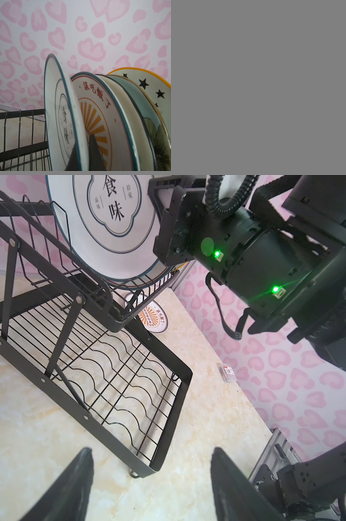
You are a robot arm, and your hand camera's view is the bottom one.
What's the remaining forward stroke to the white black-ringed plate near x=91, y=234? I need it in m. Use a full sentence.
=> Projected onto the approach axis, the distance from the fingertips to the white black-ringed plate near x=91, y=234 comes to 0.287 metres.
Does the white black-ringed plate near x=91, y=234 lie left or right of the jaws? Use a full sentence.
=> To grasp the white black-ringed plate near x=91, y=234, the jaws have to slide left.
